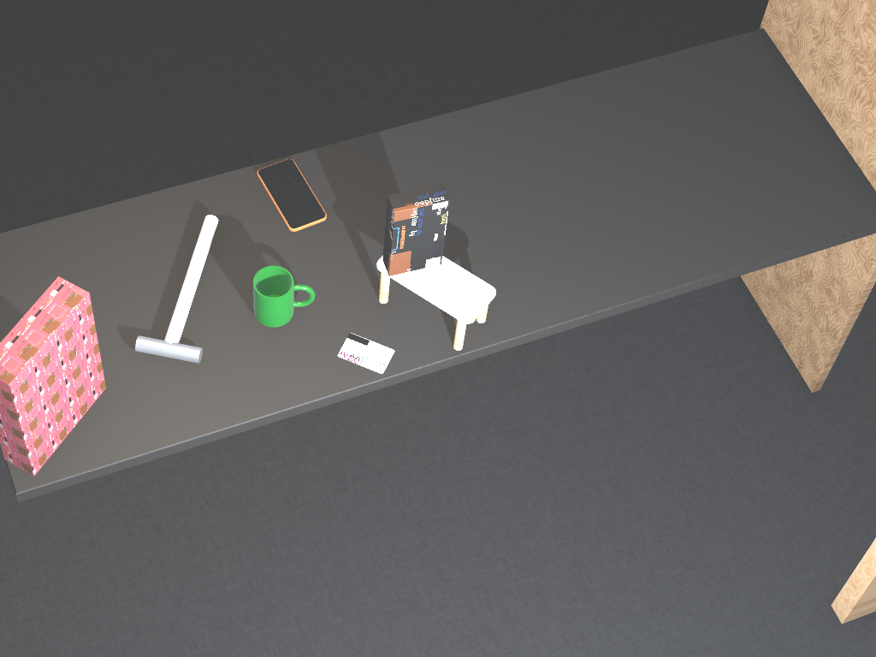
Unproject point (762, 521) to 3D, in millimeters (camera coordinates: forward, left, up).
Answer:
(3421, -673, -400)

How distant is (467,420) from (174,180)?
35.69 inches

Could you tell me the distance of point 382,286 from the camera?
286.5 centimetres

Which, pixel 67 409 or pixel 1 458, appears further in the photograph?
pixel 1 458

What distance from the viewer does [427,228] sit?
2.741 metres

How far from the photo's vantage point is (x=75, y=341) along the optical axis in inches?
101.39

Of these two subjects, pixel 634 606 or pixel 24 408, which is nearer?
pixel 24 408

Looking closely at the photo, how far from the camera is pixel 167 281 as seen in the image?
290.0 centimetres

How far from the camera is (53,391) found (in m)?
2.585

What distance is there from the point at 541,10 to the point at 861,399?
4.269 ft

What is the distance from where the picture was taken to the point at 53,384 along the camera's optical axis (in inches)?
101.33

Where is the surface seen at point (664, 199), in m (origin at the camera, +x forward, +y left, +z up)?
(3.087, -0.423, 0.241)

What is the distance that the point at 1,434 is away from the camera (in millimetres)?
2604

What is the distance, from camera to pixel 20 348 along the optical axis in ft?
8.111

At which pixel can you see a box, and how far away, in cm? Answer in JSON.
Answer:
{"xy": [415, 229], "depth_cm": 273.1}

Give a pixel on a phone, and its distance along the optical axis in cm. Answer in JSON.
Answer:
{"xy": [292, 195], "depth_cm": 301.6}

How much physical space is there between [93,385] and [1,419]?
0.201 m

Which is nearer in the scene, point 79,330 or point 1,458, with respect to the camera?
point 79,330

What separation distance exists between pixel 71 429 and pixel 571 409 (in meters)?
1.208
